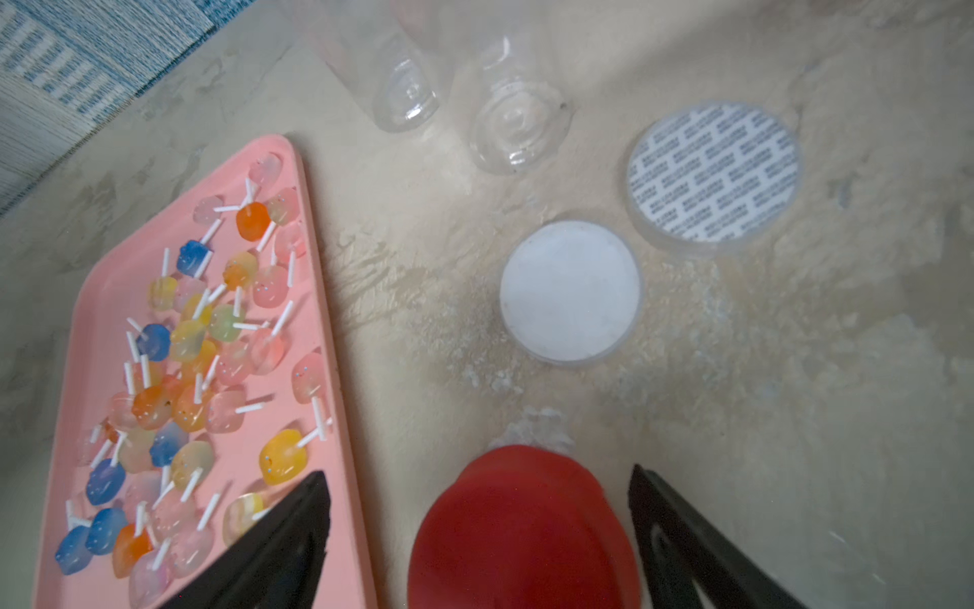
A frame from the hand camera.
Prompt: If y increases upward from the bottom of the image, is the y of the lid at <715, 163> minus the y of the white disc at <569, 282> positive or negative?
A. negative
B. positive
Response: B.

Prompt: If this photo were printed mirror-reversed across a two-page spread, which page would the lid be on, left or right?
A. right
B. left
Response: B.

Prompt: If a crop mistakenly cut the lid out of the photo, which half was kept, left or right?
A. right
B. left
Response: B.

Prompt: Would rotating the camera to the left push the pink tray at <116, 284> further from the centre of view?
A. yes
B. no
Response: B.

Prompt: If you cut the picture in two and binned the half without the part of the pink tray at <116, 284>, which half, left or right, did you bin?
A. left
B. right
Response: B.

